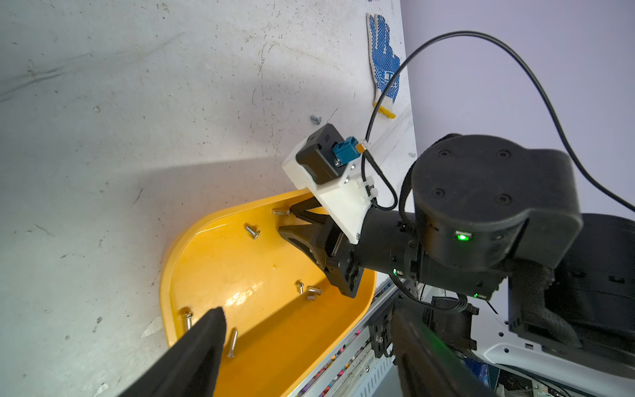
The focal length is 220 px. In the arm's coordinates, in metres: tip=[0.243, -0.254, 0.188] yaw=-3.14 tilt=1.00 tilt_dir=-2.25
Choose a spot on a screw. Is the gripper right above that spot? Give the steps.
Screw: at (234, 331)
Going straight down, the gripper lands at: (191, 286)
Error right in the image ≈ 0.049 m
Error up in the image ≈ -0.046 m
Image right, in the arm's axes = (cos(yaw), sin(yaw)) = (cos(-3.14), sin(-3.14)) = (-1.000, -0.002)
Image up, in the arm's axes = (-sin(yaw), cos(yaw)) = (0.002, -1.000)
Move = error right × image right + error up × image up = 0.049 × (-1.000, -0.002) + (-0.046) × (0.002, -1.000) = (-0.049, 0.046) m
Goal = tip + move = (0.243, -0.254) + (-0.049, 0.046) = (0.194, -0.208) m
Length of the move = √((-0.049)² + 0.046²) = 0.067 m
Lined up (within 0.02 m)? 0.067 ≥ 0.02, so no
